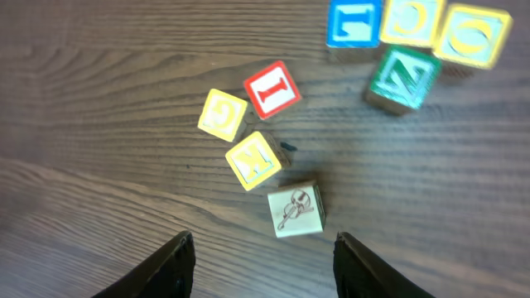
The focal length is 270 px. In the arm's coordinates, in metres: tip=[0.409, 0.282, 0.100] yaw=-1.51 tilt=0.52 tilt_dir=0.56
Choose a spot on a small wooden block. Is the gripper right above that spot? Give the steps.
Small wooden block: at (295, 202)
Spot straight below the gripper: (295, 205)
Offset right in the image: about 0.000 m
Offset up in the image: about 0.003 m
Image right, in the arm's axes = (cos(yaw), sin(yaw)) = (cos(-1.51), sin(-1.51)) = (0.061, -0.998)
Image up, in the arm's axes = (-sin(yaw), cos(yaw)) = (0.998, 0.061)
Move = offset right * image right + offset up * image up = 0.000 * (0.061, -0.998) + 0.003 * (0.998, 0.061) = (0.003, 0.000) m
Goal = tip + move = (0.409, 0.282) + (0.003, 0.000) = (0.412, 0.282) m
Distance to move = sqrt(0.003^2 + 0.000^2) = 0.003 m
Lined up (within 0.02 m)? 0.003 < 0.02, so yes
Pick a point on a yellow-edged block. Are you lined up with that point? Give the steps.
Yellow-edged block: at (411, 17)
Spot straight below the gripper: (295, 205)
Offset right in the image: about 0.066 m
Offset up in the image: about 0.110 m
Image right, in the arm's axes = (cos(yaw), sin(yaw)) = (cos(-1.51), sin(-1.51)) = (0.061, -0.998)
Image up, in the arm's axes = (-sin(yaw), cos(yaw)) = (0.998, 0.061)
Move = offset right * image right + offset up * image up = 0.066 * (0.061, -0.998) + 0.110 * (0.998, 0.061) = (0.114, -0.059) m
Goal = tip + move = (0.409, 0.282) + (0.114, -0.059) = (0.523, 0.223) m
Distance to move = sqrt(0.114^2 + (-0.059)^2) = 0.128 m
Lined up (within 0.02 m)? 0.128 >= 0.02, so no
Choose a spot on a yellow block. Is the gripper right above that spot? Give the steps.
Yellow block: at (225, 107)
Spot straight below the gripper: (295, 205)
Offset right in the image: about -0.048 m
Offset up in the image: about 0.064 m
Image right, in the arm's axes = (cos(yaw), sin(yaw)) = (cos(-1.51), sin(-1.51)) = (0.061, -0.998)
Image up, in the arm's axes = (-sin(yaw), cos(yaw)) = (0.998, 0.061)
Move = offset right * image right + offset up * image up = -0.048 * (0.061, -0.998) + 0.064 * (0.998, 0.061) = (0.061, 0.052) m
Goal = tip + move = (0.409, 0.282) + (0.061, 0.052) = (0.470, 0.334) m
Distance to move = sqrt(0.061^2 + 0.052^2) = 0.080 m
Lined up (within 0.02 m)? 0.080 >= 0.02, so no
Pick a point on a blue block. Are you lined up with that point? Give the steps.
Blue block: at (354, 19)
Spot straight below the gripper: (295, 205)
Offset right in the image: about 0.035 m
Offset up in the image: about 0.114 m
Image right, in the arm's axes = (cos(yaw), sin(yaw)) = (cos(-1.51), sin(-1.51)) = (0.061, -0.998)
Image up, in the arm's axes = (-sin(yaw), cos(yaw)) = (0.998, 0.061)
Move = offset right * image right + offset up * image up = 0.035 * (0.061, -0.998) + 0.114 * (0.998, 0.061) = (0.116, -0.028) m
Goal = tip + move = (0.409, 0.282) + (0.116, -0.028) = (0.525, 0.254) m
Distance to move = sqrt(0.116^2 + (-0.028)^2) = 0.119 m
Lined up (within 0.02 m)? 0.119 >= 0.02, so no
